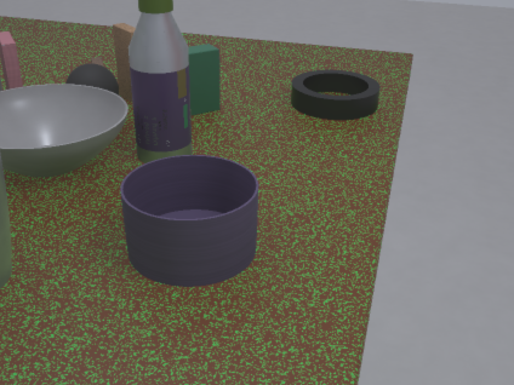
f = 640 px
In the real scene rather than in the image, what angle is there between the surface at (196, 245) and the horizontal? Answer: 89 deg
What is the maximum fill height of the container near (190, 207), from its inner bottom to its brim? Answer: 49mm
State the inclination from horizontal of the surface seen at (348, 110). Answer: 90 deg
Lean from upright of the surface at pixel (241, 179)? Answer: 0 deg
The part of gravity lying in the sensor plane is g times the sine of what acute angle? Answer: 61 deg
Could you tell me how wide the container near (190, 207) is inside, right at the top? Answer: 95mm
